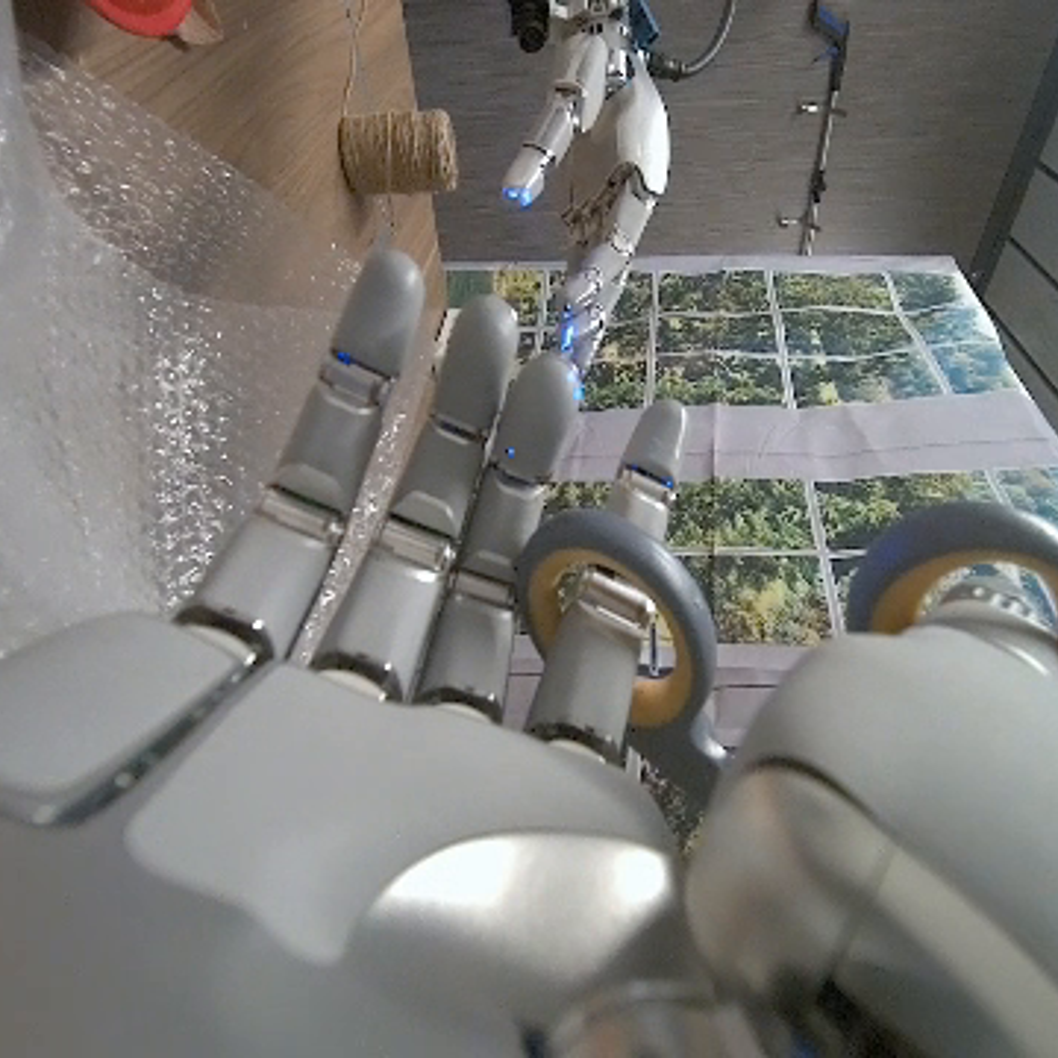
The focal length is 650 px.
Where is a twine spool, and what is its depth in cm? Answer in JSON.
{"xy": [398, 142], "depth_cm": 65.9}
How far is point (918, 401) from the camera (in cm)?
86.1
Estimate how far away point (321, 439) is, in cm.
10.7
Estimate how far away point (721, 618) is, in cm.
67.2
